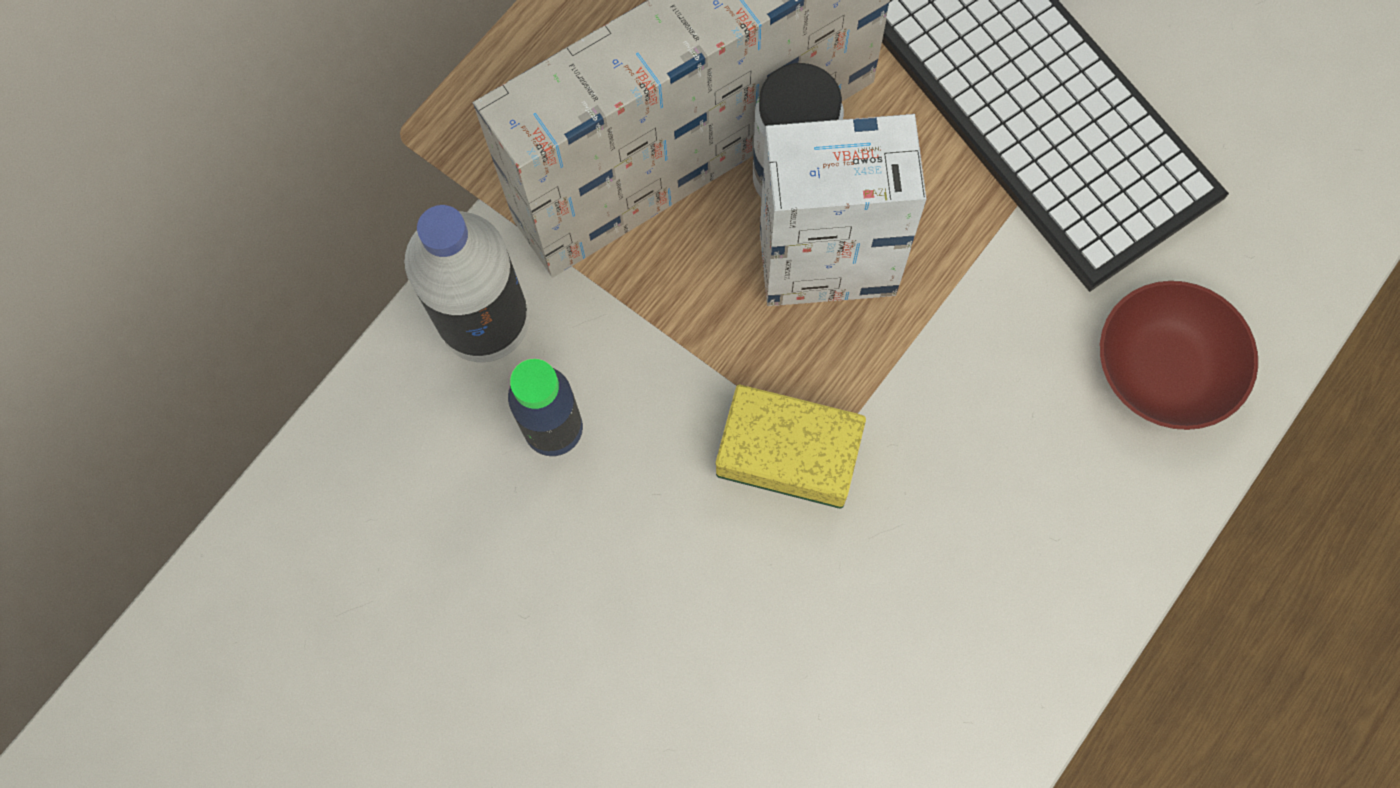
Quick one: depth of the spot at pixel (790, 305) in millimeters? 1067
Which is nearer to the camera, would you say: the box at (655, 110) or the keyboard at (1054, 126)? box
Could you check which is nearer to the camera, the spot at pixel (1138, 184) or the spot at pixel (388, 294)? spot at pixel (1138, 184)
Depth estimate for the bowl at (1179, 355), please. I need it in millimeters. 1047
